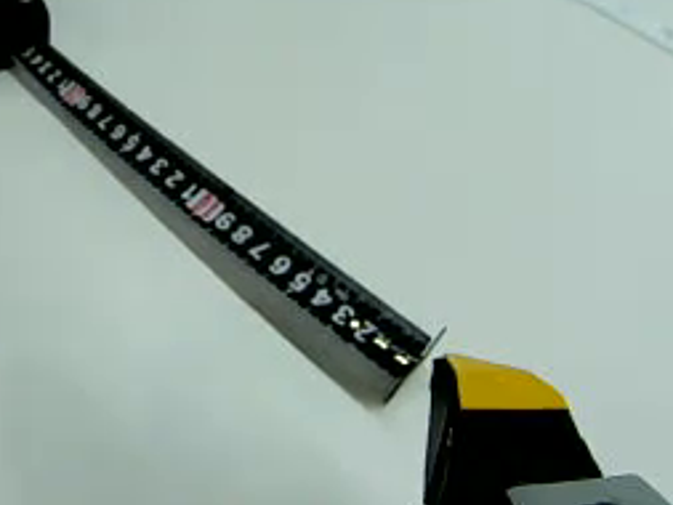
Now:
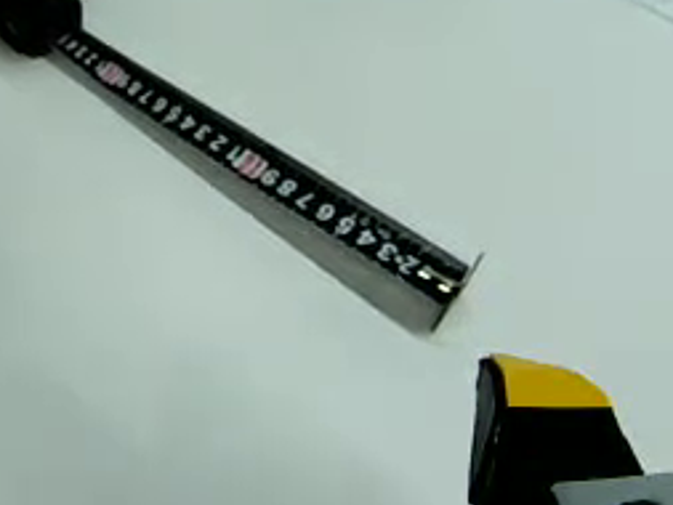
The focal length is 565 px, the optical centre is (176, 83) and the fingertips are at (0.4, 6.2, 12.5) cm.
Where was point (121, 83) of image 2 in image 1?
[81, 105]
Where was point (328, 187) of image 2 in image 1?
[285, 237]
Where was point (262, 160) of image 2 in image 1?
[218, 202]
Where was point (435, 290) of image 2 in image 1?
[391, 362]
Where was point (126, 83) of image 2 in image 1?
[86, 105]
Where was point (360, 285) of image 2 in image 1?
[312, 349]
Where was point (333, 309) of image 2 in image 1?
[285, 367]
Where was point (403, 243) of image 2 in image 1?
[360, 306]
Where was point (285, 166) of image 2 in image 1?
[242, 209]
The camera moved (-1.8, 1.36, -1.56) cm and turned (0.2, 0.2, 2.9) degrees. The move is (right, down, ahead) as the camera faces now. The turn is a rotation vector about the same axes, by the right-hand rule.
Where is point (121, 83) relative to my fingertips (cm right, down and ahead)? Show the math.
Same point in image 1: (81, 105)
Lens distortion: small
Without the rotation = (81, 105) rotated by (-0.2, -0.2, -2.9) degrees = (80, 112)
Parallax in x = 80 - 121 = -41 px
Pixels from centre = 80 - 176 = -96 px
Depth = (focal length * move right - pixels from centre * move ahead) / parallax = (565 * (-1.8) - (-96) * (-1.56)) / (-41) = (-1017 - 149.76) / (-41) = -1166.76 / (-41) = 28.5 cm
Right of the camera = (x - centre x) * depth / focal length = (121 - 176) * 28.5 / 565 = -2.8 cm
Down from the camera = (y - centre y) * depth / focal length = (83 - 83) * 28.5 / 565 = 0.0 cm
From the fingertips = (right, down, depth) - fingertips = (-2.8, 0.0, 28.5) - (0.4, 6.2, 12.5) = (-3.2, -6.2, 16.0) cm
Between the fingers? no
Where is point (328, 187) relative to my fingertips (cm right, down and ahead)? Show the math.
Same point in image 1: (285, 237)
Lens distortion: small
Without the rotation = (285, 237) rotated by (-0.2, -0.2, -2.9) degrees = (291, 233)
Parallax in y = 233 - 187 = 46 px
Pixels from centre = 233 - 83 = 150 px
Depth = (focal length * move down - pixels from centre * move ahead) / parallax = (565 * 1.36 - 150 * (-1.56)) / 46 = (768.4 - (-234)) / 46 = 1002.4 / 46 = 21.8 cm
Right of the camera ~ 6.0 cm
Down from the camera ~ 4.1 cm
From the fingertips = (right, down, depth) - fingertips = (6.0, 4.1, 21.8) - (0.4, 6.2, 12.5) = (5.6, -2.1, 9.3) cm
Between the fingers? no
